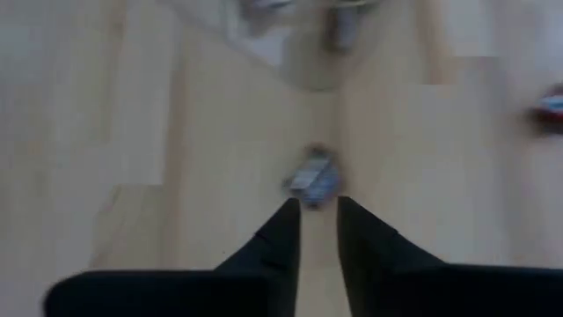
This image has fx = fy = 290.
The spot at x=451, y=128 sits 223 mm from the camera.
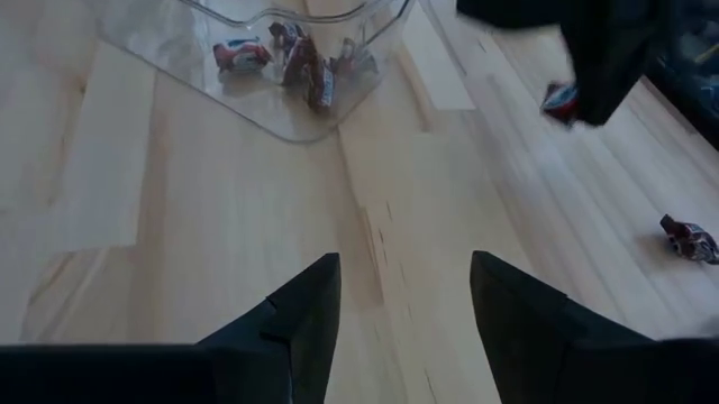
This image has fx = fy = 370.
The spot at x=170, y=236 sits 218 mm from the camera.
